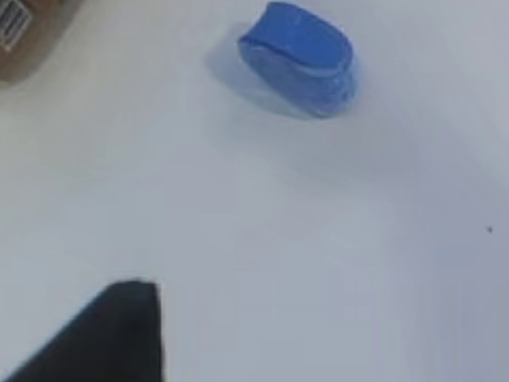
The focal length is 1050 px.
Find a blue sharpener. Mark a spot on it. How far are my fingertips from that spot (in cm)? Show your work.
Where the fingertips would meet: pixel (393, 355), depth ≈ 12.0 cm
Blue sharpener: pixel (295, 54), depth ≈ 32.7 cm
Forward = object depth − fingertip depth = 32.7 − 12.0 = 20.7 cm
Right of the fingertips ≈ -2.6 cm
Down from the fingertips ≈ -3.9 cm
Total distance = √(forward² + right² + down²) = √(20.7² + (-2.6)² + (-3.9)²) = 21.2 cm
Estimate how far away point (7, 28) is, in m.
0.312
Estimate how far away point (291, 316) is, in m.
0.335
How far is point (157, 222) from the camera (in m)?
0.341
